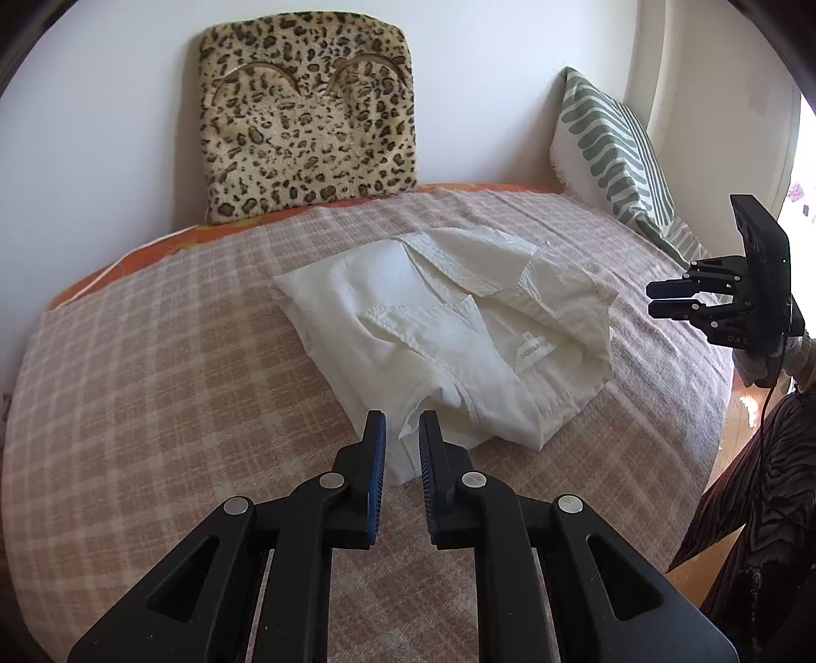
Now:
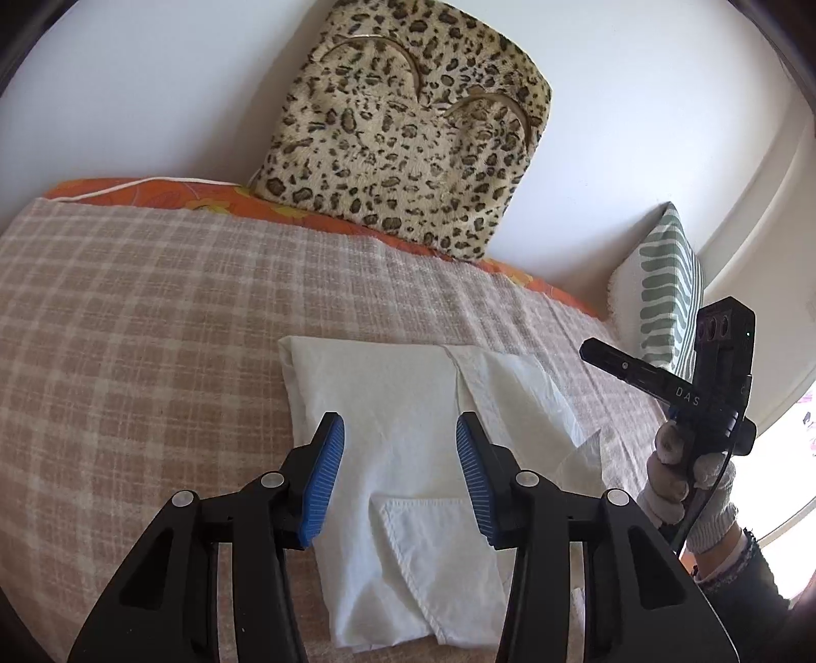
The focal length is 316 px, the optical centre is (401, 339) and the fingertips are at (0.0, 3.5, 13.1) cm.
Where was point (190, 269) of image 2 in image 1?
[188, 285]
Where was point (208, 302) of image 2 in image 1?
[210, 296]
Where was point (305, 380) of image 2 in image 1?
[296, 295]
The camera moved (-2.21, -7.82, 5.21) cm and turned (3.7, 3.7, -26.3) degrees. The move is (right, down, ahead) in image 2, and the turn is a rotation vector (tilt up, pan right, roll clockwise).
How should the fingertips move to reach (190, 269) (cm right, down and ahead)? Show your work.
Same point in image 1: (188, 285)
Lens distortion: too large to triangulate
Depth by eye ≈ 21.2 cm
Right of the camera ≈ -17.2 cm
Down from the camera ≈ -5.8 cm
Offset = (right, down, depth) - fingertips = (-17.2, -5.8, 21.2) - (0.0, 3.5, 13.1) = (-17.2, -9.3, 8.1) cm
Between the fingers? no
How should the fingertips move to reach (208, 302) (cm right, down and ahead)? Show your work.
Same point in image 1: (210, 296)
Lens distortion: too large to triangulate
Depth by eye ≈ 20.1 cm
Right of the camera ≈ -14.2 cm
Down from the camera ≈ -2.8 cm
Offset = (right, down, depth) - fingertips = (-14.2, -2.8, 20.1) - (0.0, 3.5, 13.1) = (-14.2, -6.3, 7.0) cm
Between the fingers? no
